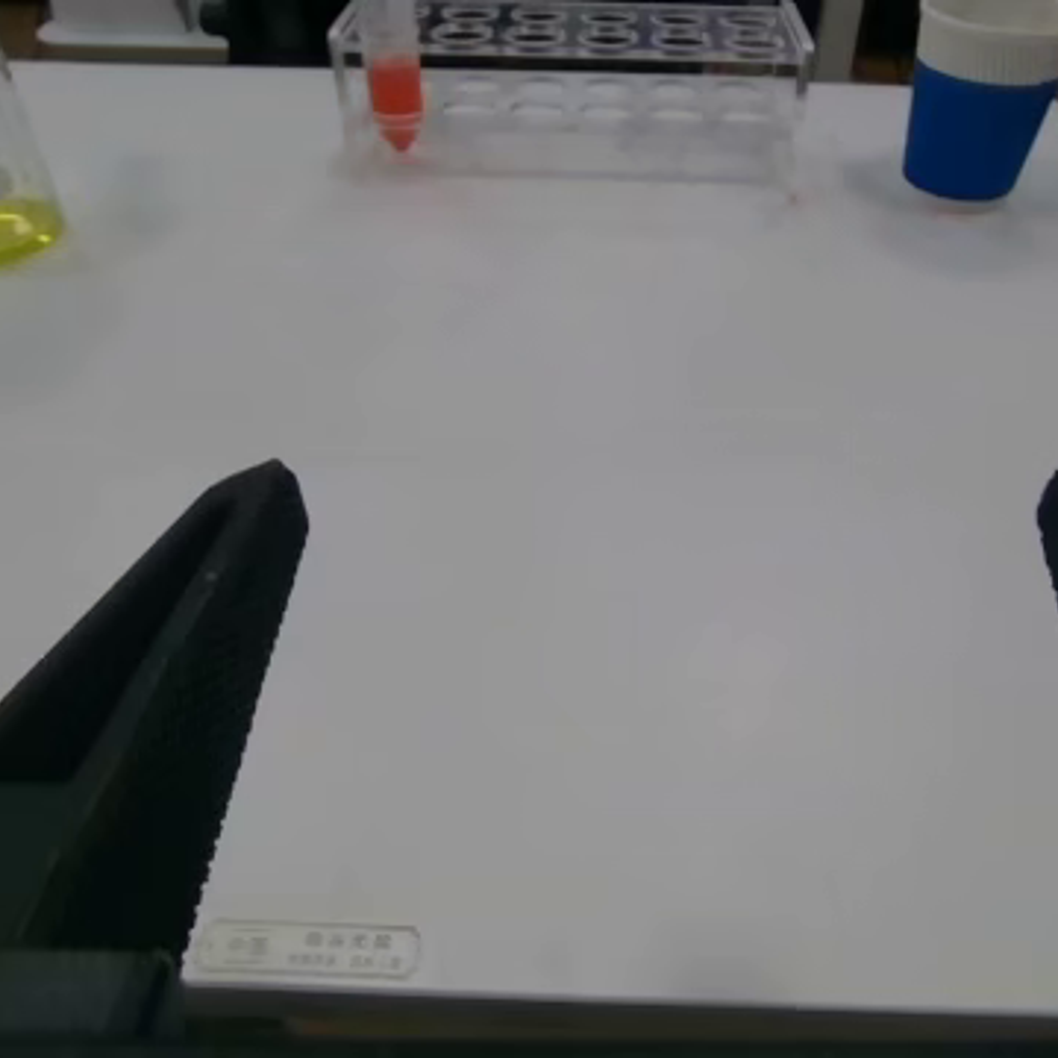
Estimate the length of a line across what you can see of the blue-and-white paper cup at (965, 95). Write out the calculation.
Actual size ~ 6.2 cm
Endpoints: (915, 89), (1046, 105)
Apparent size = sqrt((1046 - 915)**2 + (105 - 89)**2) = 132 px
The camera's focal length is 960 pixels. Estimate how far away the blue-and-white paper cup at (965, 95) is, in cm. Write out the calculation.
Depth = focal length * actual size / apparent size = 960 * 6.2 / 132 = 45.1 cm
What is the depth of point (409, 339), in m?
0.401
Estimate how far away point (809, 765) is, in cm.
25.7
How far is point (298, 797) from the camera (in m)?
0.247
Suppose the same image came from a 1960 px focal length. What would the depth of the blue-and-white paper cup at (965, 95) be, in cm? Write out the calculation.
Depth = focal length * actual size / apparent size = 1960 * 6.2 / 132 = 92.1 cm
